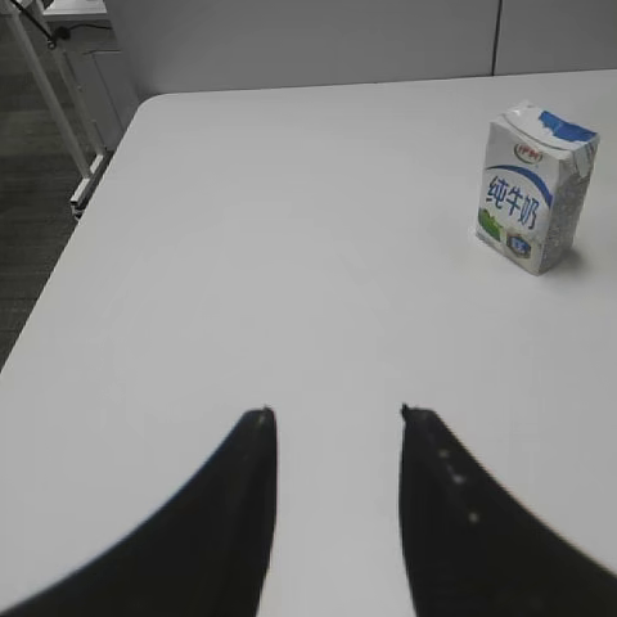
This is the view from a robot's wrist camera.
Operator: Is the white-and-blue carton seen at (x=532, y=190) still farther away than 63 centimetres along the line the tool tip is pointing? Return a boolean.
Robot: false
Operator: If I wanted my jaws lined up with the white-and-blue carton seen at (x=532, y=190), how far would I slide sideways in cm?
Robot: 13.6 centimetres right
